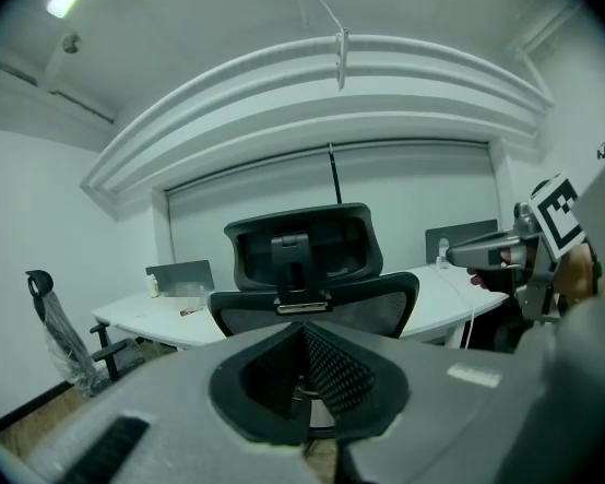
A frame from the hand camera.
Q1. What's the distance from my viewpoint to the chair at pixel <308, 284>?
A1. Roughly 25 centimetres from the viewpoint.

Q2. How far does the spot at pixel <323, 150> sit from the spot at pixel <215, 256>?
A2. It comes to 131 centimetres.

Q3. how far away is the spot at pixel <309, 205> from the camera in this shot
A3. Roughly 129 centimetres from the viewpoint.

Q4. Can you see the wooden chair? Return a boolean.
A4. False

